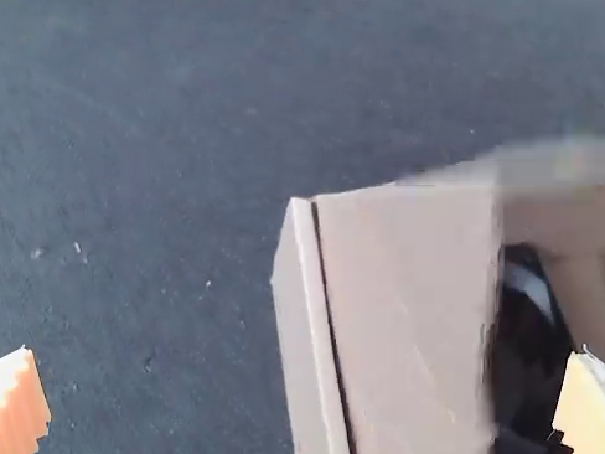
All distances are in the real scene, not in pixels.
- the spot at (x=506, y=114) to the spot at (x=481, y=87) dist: 20 millimeters
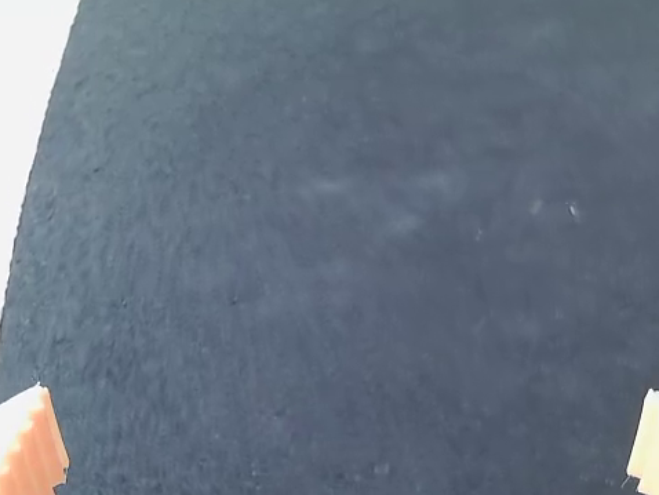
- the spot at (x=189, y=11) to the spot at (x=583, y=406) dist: 358 millimeters
